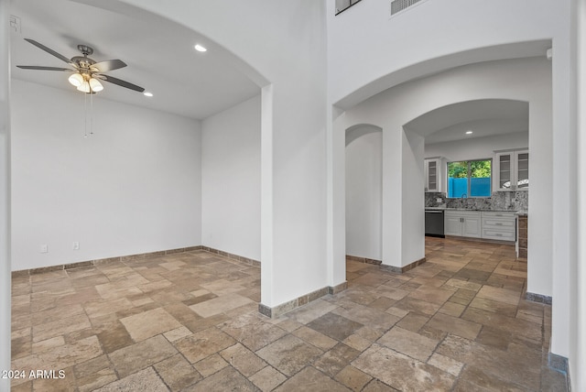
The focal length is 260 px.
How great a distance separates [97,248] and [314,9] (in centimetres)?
533

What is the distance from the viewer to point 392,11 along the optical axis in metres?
2.89

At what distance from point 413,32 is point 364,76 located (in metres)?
0.61

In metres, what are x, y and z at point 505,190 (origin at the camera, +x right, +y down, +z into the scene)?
(5.86, -0.16, 7.21)

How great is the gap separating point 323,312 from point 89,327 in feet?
7.64

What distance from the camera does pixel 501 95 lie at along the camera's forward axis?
3.48 m

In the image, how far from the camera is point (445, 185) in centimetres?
840

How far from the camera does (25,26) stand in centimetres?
277

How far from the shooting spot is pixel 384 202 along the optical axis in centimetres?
453

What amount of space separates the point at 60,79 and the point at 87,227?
2.48m

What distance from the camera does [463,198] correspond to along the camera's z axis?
8188 mm

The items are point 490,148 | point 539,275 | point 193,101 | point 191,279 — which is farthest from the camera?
point 490,148

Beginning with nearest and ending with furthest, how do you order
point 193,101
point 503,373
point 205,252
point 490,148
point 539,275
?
point 503,373
point 539,275
point 193,101
point 205,252
point 490,148

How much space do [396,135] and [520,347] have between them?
3175mm

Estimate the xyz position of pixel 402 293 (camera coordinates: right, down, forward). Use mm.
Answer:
(1414, 1260, 3383)

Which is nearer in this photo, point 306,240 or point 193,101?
point 306,240

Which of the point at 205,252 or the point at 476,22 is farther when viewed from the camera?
the point at 205,252

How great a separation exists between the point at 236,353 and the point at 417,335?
1595 mm

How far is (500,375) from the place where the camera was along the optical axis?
1842 millimetres

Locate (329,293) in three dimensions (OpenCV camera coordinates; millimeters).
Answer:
(465, 1254, 3365)

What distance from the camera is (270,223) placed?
2740mm

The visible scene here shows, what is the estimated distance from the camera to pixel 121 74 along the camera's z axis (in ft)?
12.9

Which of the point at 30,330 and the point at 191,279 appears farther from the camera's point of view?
the point at 191,279
